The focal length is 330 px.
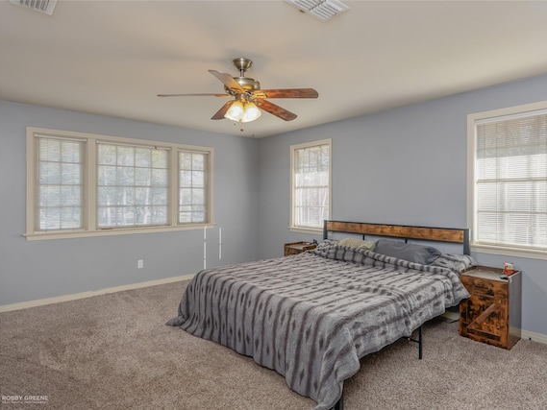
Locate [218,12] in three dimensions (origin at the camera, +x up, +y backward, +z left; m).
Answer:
(1.23, -2.12, 0.35)

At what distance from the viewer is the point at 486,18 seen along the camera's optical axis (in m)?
2.12

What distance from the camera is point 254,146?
649 centimetres

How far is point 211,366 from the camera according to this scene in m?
2.70

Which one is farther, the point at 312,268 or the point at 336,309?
the point at 312,268

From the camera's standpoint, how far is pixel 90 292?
15.4ft

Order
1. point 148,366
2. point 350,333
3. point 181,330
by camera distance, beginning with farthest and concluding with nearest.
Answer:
point 181,330 → point 148,366 → point 350,333

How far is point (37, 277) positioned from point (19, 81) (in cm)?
240

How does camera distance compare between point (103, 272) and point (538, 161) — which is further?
point (103, 272)

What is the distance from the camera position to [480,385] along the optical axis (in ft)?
7.73

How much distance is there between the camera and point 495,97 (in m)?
3.35

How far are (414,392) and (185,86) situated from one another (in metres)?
3.42

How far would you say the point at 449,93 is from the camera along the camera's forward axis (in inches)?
142

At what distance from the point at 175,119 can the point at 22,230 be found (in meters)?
2.42

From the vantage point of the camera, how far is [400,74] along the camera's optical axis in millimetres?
3095

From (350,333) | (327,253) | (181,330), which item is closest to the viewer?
(350,333)

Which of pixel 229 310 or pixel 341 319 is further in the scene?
pixel 229 310

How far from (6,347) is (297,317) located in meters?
2.74

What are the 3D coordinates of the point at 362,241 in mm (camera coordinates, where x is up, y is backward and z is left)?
(-480, -4284, -1176)

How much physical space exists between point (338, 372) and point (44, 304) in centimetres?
405

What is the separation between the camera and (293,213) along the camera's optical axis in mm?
5803

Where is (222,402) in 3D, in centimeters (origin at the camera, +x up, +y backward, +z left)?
(-132, -222, 34)

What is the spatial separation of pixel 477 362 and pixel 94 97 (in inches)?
186
